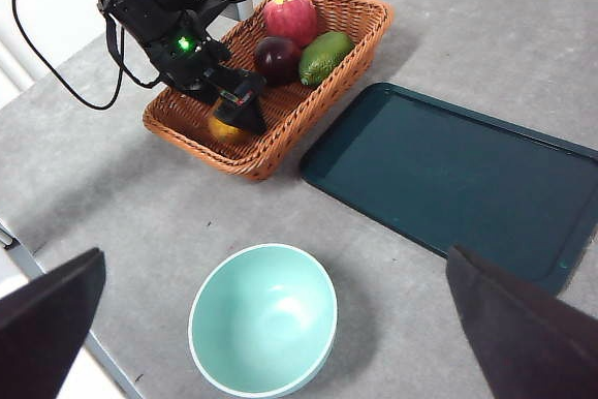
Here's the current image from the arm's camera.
**Taking rightward in the camera view as positive, is the sideways position of the green fruit at (x=324, y=57) minus that of the gripper positive or negative?
(A) negative (B) positive**
(B)

**Someone sharing the camera's viewpoint is told to glance toward the plate at (x=453, y=172). With 12 o'clock straight ahead, should they glance nearer 3 o'clock or 9 o'clock?
(A) 9 o'clock (B) 3 o'clock**
(B)

**To stack the green fruit at (x=324, y=57) on top of the orange fruit at (x=224, y=131), which way across the picture must the green fruit at (x=324, y=57) be moved, left or right?
(A) right (B) left**
(B)

**Between saying the plate at (x=453, y=172) is on the photo's right and saying it is on the photo's left, which is the mistake, the second or the first?
(A) the second (B) the first**
(A)

